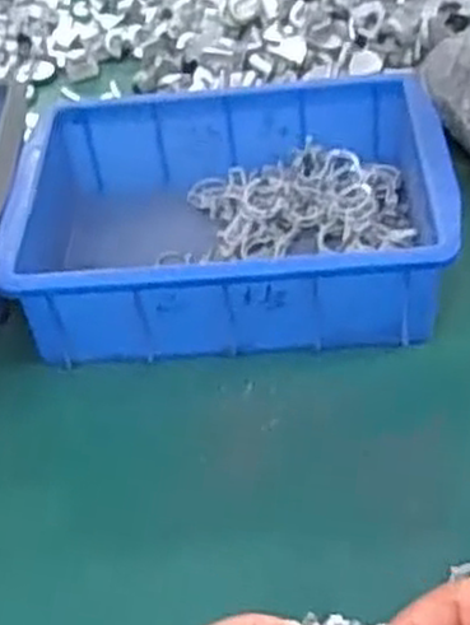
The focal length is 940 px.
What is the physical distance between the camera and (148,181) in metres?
0.631

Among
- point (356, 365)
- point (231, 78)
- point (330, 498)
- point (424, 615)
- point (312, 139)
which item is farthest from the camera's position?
point (231, 78)

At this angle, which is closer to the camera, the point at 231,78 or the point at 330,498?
the point at 330,498

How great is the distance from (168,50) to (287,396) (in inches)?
13.39

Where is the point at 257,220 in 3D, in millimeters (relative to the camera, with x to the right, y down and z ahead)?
(14, -56, 572)

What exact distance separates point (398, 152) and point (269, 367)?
17.6 cm

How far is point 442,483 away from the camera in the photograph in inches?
18.49

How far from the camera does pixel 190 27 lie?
73.7cm

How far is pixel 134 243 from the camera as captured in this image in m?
0.606

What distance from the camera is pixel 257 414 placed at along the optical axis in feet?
1.628

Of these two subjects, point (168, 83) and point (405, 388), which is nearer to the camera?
point (405, 388)

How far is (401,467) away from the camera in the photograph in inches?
18.78

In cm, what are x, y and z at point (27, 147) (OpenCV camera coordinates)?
(-12.8, -10.2, 57.6)

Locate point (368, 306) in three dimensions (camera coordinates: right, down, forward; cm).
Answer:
(7.0, -0.4, 49.6)

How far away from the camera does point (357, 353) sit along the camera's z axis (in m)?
0.520

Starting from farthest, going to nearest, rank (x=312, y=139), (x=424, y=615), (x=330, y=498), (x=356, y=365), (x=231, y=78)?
(x=231, y=78), (x=312, y=139), (x=356, y=365), (x=330, y=498), (x=424, y=615)

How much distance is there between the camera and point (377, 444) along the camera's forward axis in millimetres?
486

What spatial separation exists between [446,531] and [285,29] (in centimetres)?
39.8

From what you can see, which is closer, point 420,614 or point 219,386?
point 420,614

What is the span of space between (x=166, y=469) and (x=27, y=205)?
17.5cm

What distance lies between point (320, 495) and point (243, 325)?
10.0 centimetres

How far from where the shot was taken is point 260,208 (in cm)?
57.2
